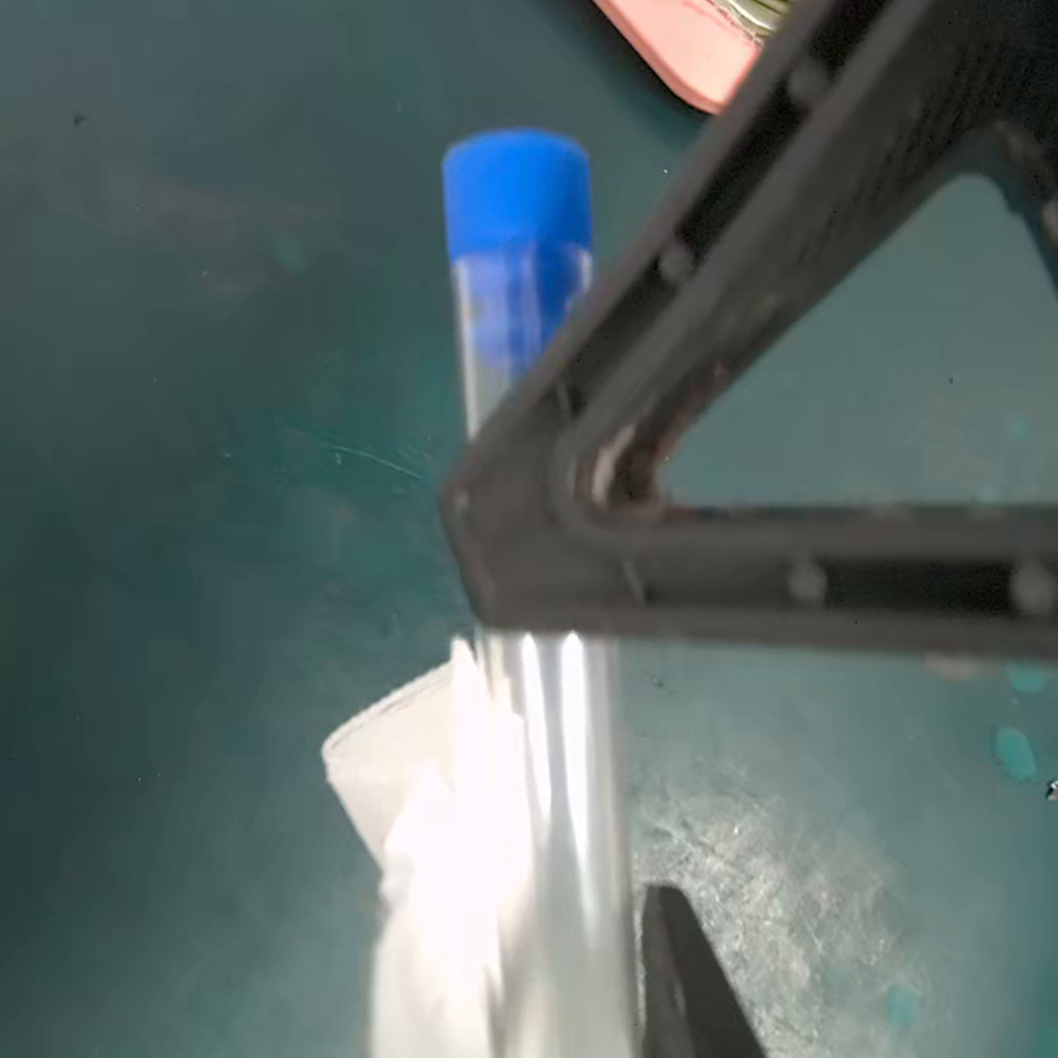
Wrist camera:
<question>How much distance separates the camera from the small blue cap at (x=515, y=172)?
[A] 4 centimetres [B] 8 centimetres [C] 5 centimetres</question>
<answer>B</answer>
